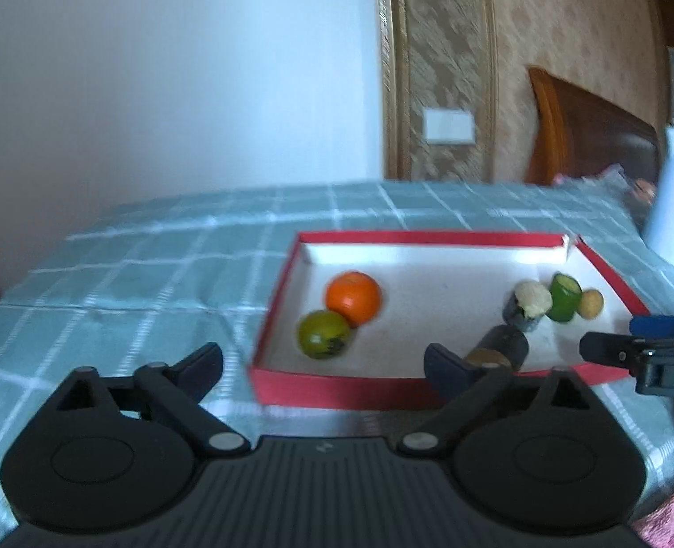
[request] what is distance of the red-rimmed white tray at (346, 390) to the camera
Round it.
[reply] Maybe 18 cm.
[request] how much further back is the spot at pixel (96, 249) compared to the green tomato at (323, 334)
Round it.
[reply] The spot at pixel (96, 249) is 19 cm farther back.
[request] Which is nearer to the camera, would you say: the spot at pixel (476, 308) or the spot at pixel (441, 253)?
[reply] The spot at pixel (476, 308) sits closer.
[request] How far into the scene is the spot at pixel (522, 174), counting from the camera? Round it.
[reply] Its depth is about 108 cm.
